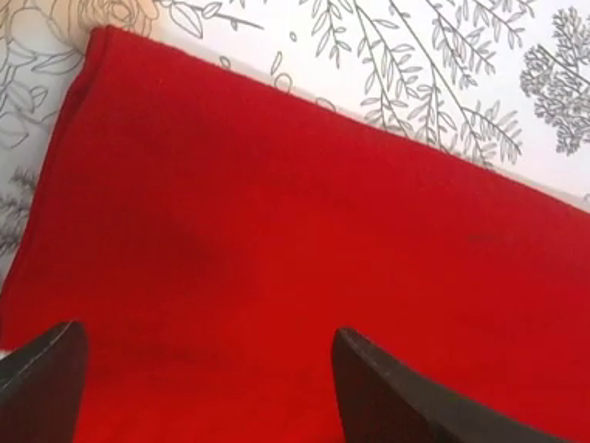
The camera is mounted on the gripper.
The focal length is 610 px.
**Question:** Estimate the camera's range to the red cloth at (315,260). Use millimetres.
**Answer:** 207 mm.

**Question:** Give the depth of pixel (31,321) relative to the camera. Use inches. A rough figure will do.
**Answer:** 7 in.

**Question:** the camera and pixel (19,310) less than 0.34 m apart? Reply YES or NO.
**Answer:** YES.

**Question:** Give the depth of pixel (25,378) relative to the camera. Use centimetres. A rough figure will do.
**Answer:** 10 cm.

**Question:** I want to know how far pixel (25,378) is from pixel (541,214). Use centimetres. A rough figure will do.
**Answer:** 21 cm.

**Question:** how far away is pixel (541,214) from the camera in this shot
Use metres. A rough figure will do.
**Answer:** 0.25 m.

